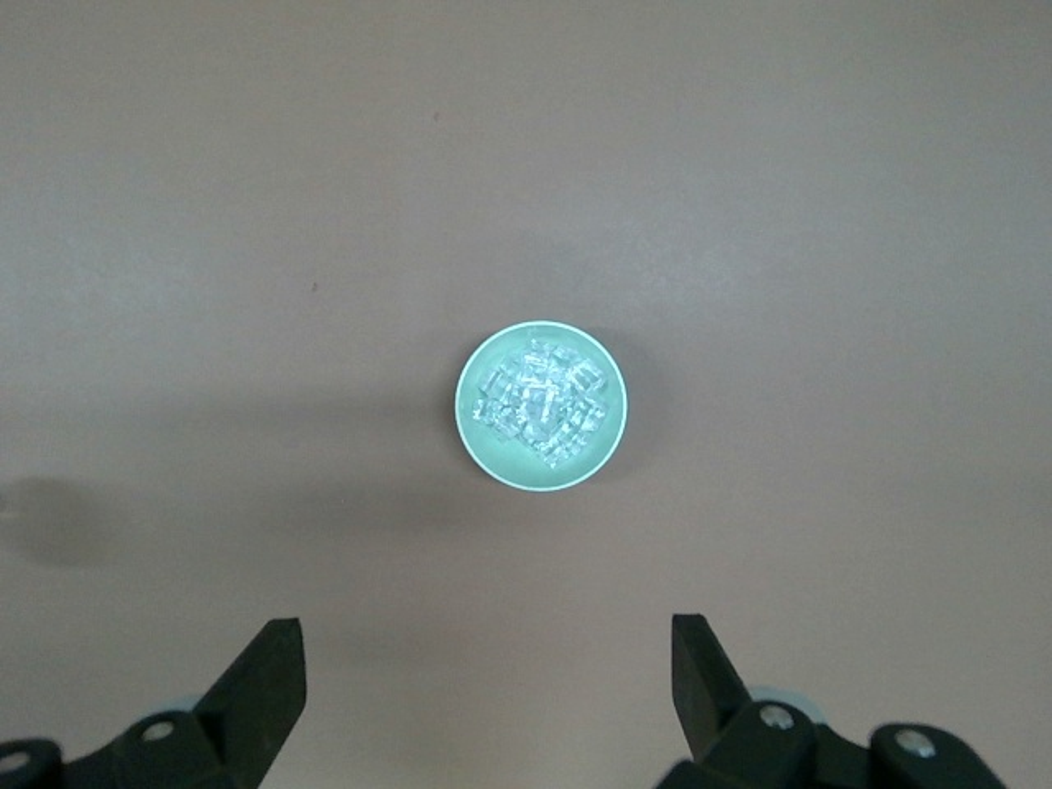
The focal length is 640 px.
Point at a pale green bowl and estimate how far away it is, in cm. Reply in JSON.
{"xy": [510, 461], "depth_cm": 52.3}
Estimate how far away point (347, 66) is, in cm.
51.9
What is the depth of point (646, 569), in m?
0.56
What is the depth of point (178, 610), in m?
0.58
